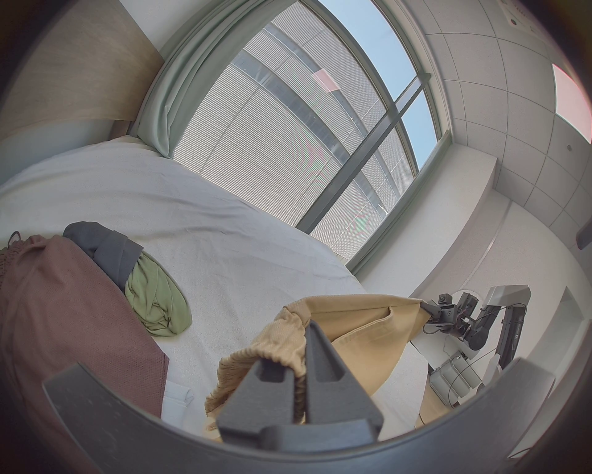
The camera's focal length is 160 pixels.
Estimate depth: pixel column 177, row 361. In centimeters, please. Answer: That's 16.3 cm.
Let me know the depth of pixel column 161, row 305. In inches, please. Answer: Roughly 7.5 in from the viewpoint.
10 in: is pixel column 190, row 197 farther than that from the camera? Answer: Yes
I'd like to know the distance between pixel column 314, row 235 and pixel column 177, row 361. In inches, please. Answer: Around 61.9 in.
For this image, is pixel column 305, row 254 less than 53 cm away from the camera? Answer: No
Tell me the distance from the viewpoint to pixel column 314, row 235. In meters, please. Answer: It's about 1.675 m away.
